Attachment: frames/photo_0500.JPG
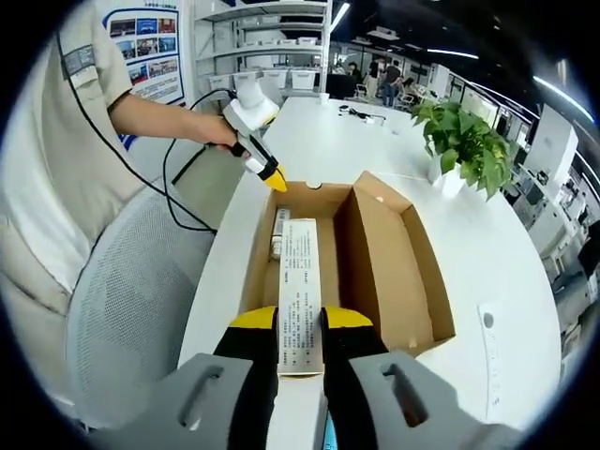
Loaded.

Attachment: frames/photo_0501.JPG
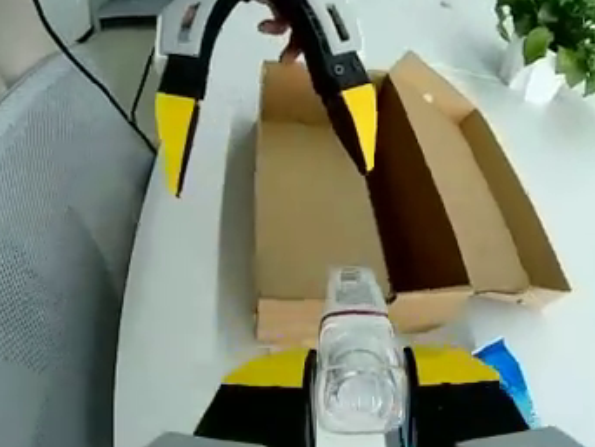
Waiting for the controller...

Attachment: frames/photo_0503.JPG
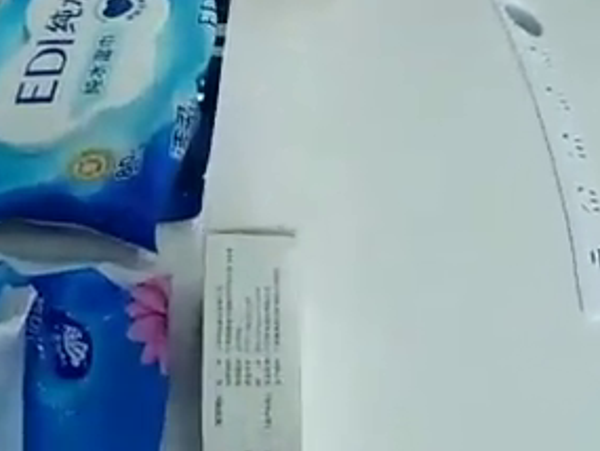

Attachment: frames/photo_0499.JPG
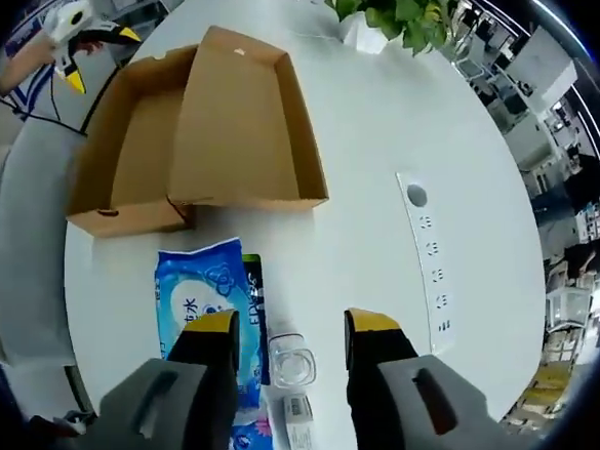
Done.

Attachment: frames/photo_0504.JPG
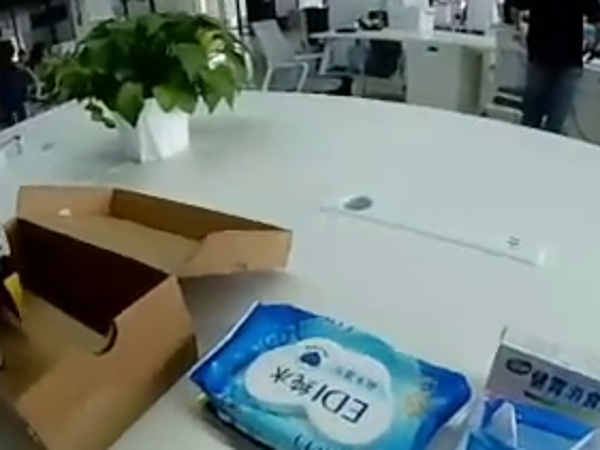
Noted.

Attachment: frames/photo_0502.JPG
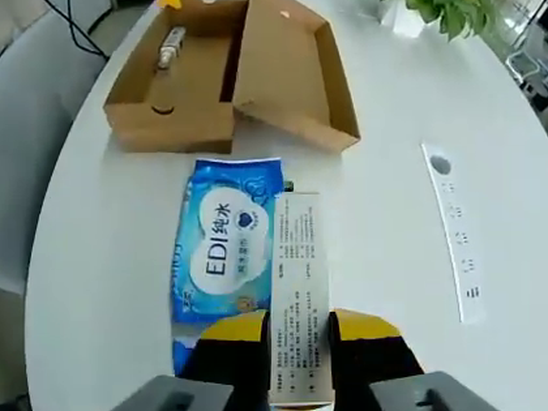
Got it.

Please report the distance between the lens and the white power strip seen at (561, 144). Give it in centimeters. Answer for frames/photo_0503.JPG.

27.9

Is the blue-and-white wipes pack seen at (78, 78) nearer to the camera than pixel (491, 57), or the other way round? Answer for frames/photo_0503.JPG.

blue-and-white wipes pack seen at (78, 78)

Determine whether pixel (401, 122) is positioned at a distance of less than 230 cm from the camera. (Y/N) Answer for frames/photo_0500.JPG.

Y

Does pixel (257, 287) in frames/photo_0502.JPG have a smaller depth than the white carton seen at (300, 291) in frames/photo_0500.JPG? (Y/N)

N

